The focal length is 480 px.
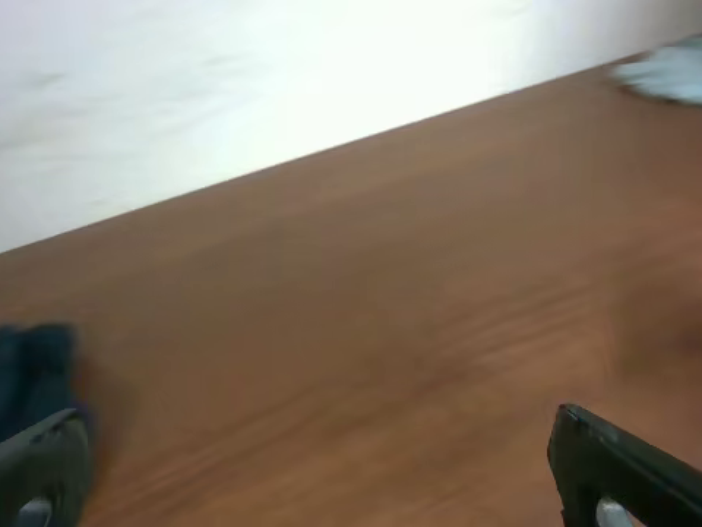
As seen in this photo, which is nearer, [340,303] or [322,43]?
[340,303]

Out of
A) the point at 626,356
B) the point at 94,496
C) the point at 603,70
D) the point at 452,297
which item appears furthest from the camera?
the point at 603,70

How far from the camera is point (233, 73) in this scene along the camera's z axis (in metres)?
0.553

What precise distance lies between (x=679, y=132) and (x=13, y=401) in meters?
0.687

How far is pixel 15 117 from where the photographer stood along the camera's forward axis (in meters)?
0.480

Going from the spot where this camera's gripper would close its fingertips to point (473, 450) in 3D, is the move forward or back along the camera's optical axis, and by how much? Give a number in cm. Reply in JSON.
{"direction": "forward", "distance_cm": 17.2}

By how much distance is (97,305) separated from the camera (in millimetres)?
423

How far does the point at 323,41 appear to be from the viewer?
1.903 ft

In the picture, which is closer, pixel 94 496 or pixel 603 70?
pixel 94 496

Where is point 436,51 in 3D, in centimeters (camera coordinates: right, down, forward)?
(11.6, -28.7, 65.1)

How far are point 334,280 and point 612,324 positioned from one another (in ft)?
0.688

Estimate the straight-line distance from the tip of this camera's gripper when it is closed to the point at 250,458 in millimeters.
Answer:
207

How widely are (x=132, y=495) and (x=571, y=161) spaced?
513mm

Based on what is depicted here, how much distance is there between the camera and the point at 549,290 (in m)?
0.367

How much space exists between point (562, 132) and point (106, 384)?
0.568 m

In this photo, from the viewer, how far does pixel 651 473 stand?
70 millimetres

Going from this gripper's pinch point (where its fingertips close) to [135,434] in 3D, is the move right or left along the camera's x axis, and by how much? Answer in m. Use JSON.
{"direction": "left", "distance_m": 0.135}

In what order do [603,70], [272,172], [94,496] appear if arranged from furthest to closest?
[603,70] → [272,172] → [94,496]

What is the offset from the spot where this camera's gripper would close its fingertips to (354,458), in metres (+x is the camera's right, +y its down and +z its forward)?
(0.008, 0.078, 0.176)

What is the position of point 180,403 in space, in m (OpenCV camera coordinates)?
(-0.117, 0.096, 0.318)

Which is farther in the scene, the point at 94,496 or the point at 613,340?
the point at 613,340

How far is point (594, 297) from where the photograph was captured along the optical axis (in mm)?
355

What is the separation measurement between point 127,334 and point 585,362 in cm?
34.3

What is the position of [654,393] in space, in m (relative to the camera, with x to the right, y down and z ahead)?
(0.177, 0.076, 0.284)

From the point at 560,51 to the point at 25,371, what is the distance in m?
0.798

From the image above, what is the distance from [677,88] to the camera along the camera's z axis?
624 millimetres

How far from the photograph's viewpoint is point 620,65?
771 millimetres
